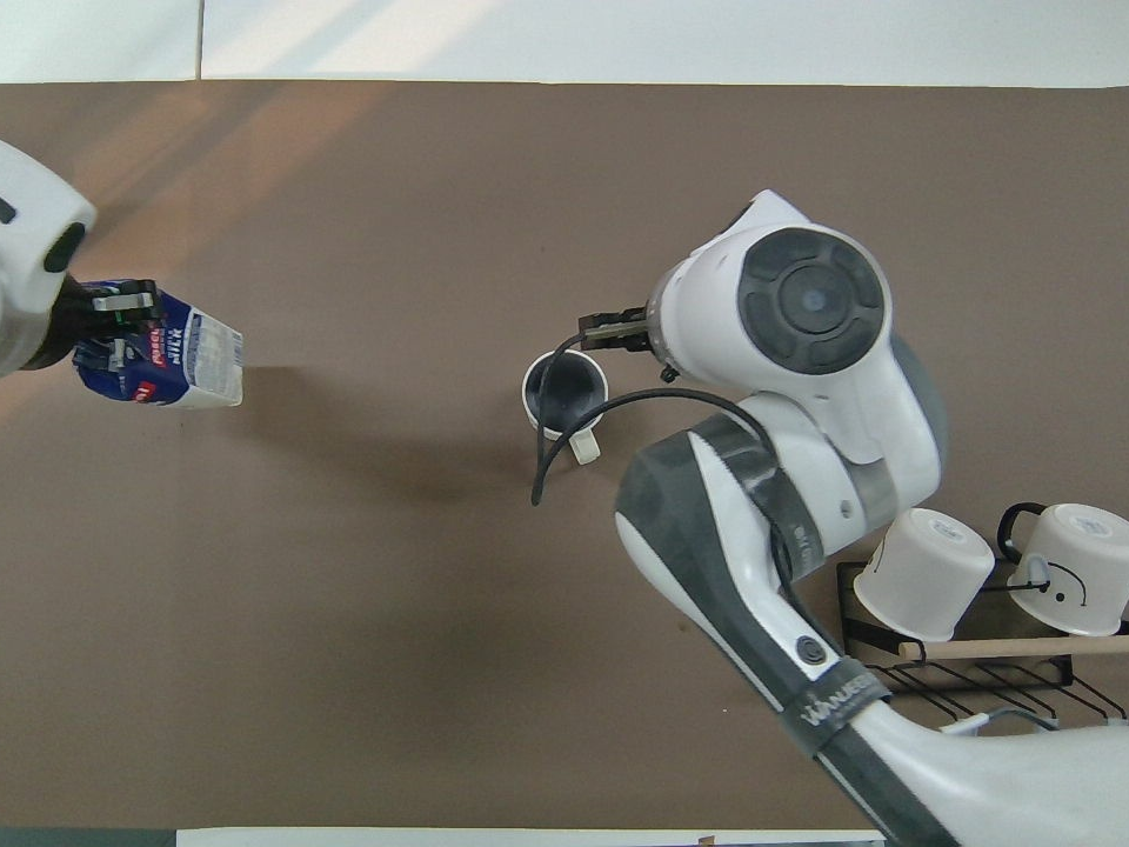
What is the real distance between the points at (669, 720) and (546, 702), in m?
0.127
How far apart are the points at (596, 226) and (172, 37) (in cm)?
52.5
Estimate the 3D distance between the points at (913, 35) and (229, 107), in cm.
76.9
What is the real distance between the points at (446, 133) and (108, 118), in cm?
37.4
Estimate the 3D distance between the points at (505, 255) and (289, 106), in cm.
29.3
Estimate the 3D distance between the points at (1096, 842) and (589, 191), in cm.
73.0
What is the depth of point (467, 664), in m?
0.831
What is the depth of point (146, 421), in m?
0.849
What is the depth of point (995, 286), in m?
0.876
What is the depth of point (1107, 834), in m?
0.303
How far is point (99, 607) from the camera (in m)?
0.835
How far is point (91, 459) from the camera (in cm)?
84.8
